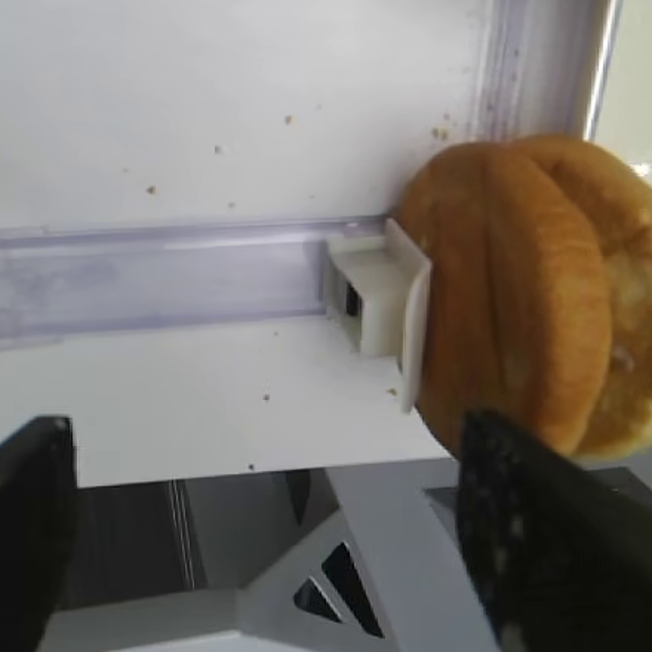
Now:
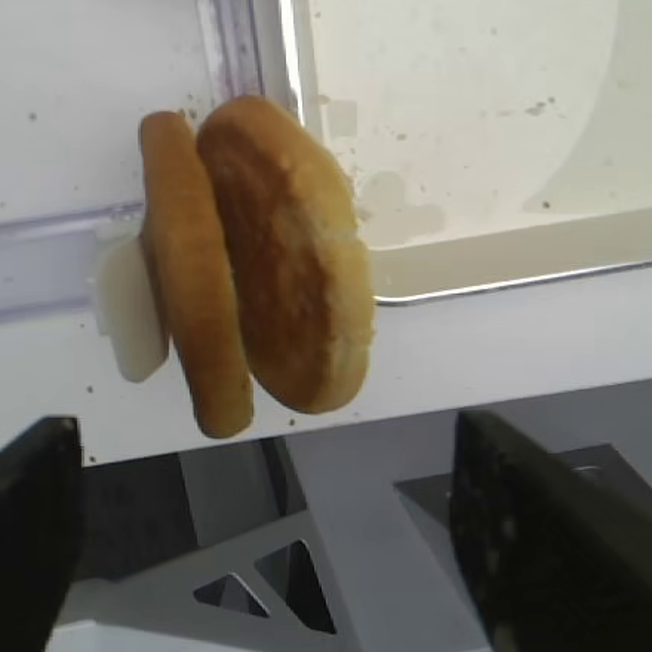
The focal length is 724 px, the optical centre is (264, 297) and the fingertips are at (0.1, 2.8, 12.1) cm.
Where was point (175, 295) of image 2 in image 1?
[555, 348]
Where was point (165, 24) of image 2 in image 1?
[443, 39]
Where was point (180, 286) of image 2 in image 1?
[565, 340]
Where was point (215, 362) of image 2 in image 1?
[570, 414]
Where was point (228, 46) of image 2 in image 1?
[500, 72]
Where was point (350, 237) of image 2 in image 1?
out of view
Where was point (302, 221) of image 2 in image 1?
out of view
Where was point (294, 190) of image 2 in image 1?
out of view
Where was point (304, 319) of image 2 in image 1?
[613, 372]
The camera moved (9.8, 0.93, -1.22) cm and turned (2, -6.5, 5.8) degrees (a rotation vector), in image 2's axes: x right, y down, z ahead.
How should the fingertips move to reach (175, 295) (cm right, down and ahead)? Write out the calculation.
In image 1: (555, 348)
Lens distortion: small
Without the rotation = (555, 348) rotated by (-2, 6.5, -5.8) degrees = (661, 341)
Shift in x = 661 - 175 = 486 px
Pixels from centre = 661 - 264 = 397 px
Depth = (focal length * move right - pixels from centre * move ahead) / shift = (724 * 9.8 - 397 * (-1.22)) / 486 = (7095.2 - (-484.34)) / 486 = 7579.54 / 486 = 15.6 cm
Right of the camera = (x - centre x) * depth / focal length = (175 - 264) * 15.6 / 724 = -1.9 cm
Down from the camera = (y - centre y) * depth / focal length = (295 - 297) * 15.6 / 724 = 0.0 cm
From the fingertips = (right, down, depth) - fingertips = (-1.9, 0.0, 15.6) - (0.1, 2.8, 12.1) = (-2.0, -2.8, 3.5) cm
If I closed now, would that point be between the fingertips? no
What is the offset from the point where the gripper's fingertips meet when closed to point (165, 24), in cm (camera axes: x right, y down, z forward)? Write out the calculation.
In image 1: (443, 39)
Lens distortion: small
Without the rotation = (443, 39) rotated by (-2, 6.5, -5.8) degrees = (503, 38)
Shift in x = 503 - 165 = 338 px
Pixels from centre = 503 - 264 = 239 px
Depth = (focal length * move right - pixels from centre * move ahead) / shift = (724 * 9.8 - 239 * (-1.22)) / 338 = (7095.2 - (-291.58)) / 338 = 7386.78 / 338 = 21.9 cm
Right of the camera = (x - centre x) * depth / focal length = (165 - 264) * 21.9 / 724 = -3.0 cm
Down from the camera = (y - centre y) * depth / focal length = (24 - 297) * 21.9 / 724 = -8.3 cm
From the fingertips = (right, down, depth) - fingertips = (-3.0, -8.3, 21.9) - (0.1, 2.8, 12.1) = (-3.1, -11.1, 9.8) cm
If I closed now, would that point be between the fingertips? no
